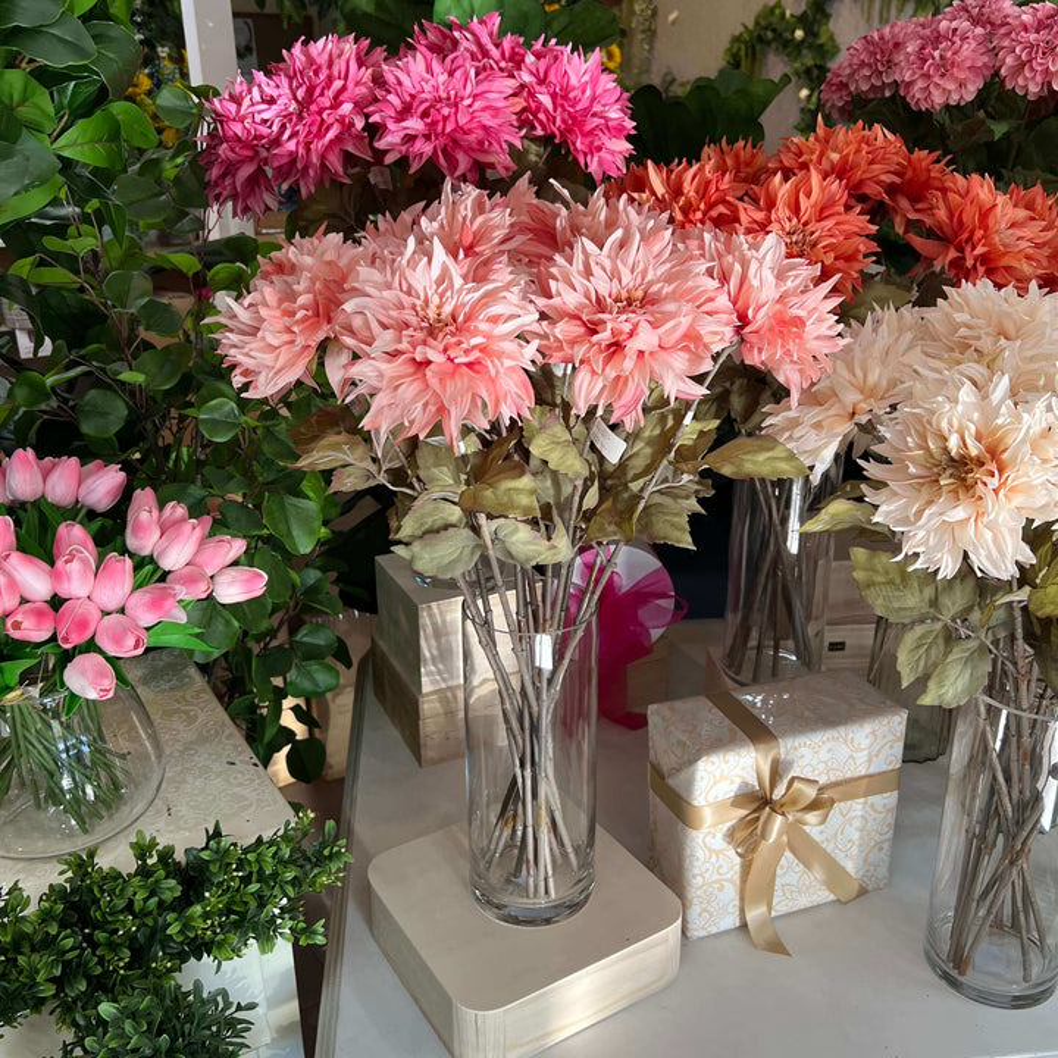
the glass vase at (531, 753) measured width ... 0.1 m
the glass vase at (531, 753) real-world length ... 0.3 m
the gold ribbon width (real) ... 0.2 m
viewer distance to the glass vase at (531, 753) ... 1.3 m
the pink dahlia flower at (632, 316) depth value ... 1.0 m
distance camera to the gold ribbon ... 1.4 m
